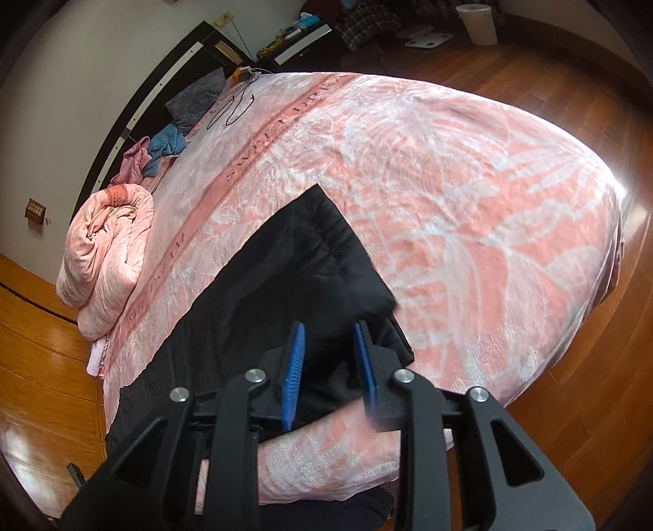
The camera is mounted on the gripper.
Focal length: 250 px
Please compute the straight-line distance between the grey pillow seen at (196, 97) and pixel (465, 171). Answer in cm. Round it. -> roughly 165 cm
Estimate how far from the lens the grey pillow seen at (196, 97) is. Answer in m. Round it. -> roughly 1.13 m
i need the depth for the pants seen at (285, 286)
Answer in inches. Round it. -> roughly 10 in
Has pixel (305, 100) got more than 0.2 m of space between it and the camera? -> yep
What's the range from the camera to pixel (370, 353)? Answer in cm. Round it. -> roughly 9 cm
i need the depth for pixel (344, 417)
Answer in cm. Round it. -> roughly 18 cm
